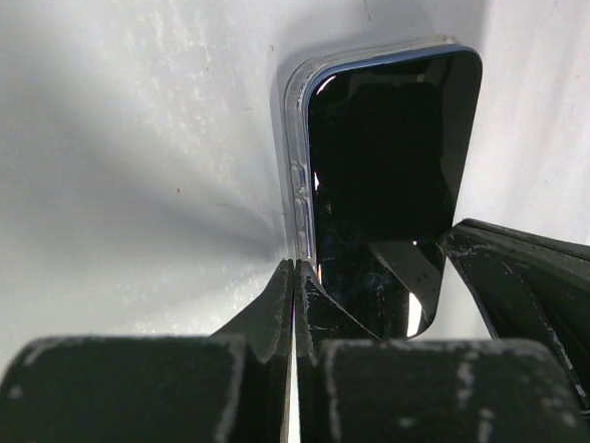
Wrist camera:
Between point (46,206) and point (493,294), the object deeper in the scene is point (493,294).
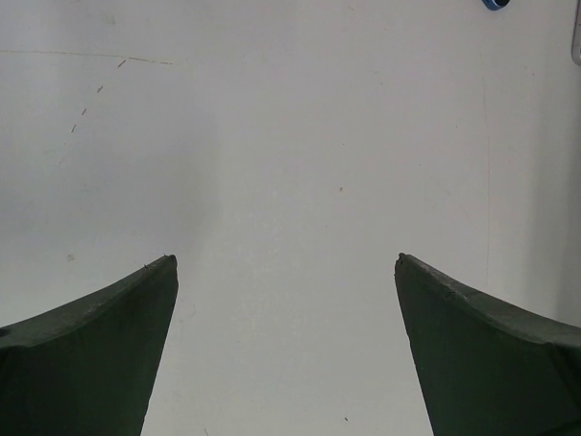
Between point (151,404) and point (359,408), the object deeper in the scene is point (359,408).
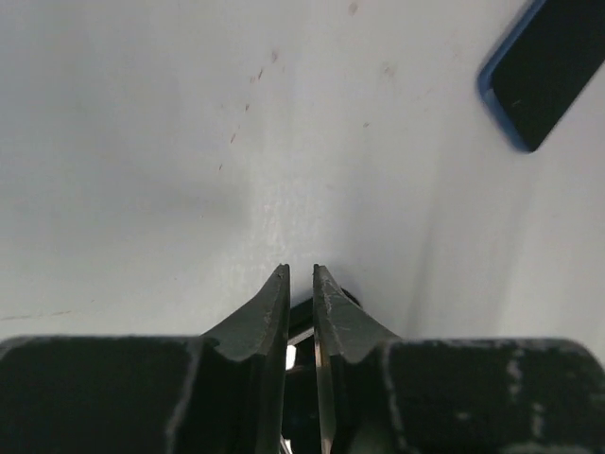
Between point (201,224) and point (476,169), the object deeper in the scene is point (476,169).
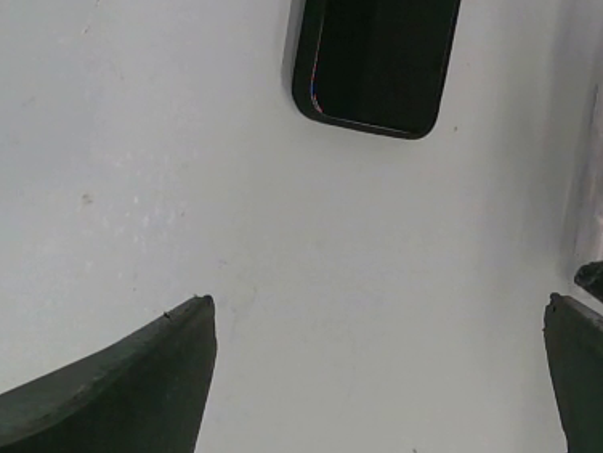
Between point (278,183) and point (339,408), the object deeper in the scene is point (339,408).
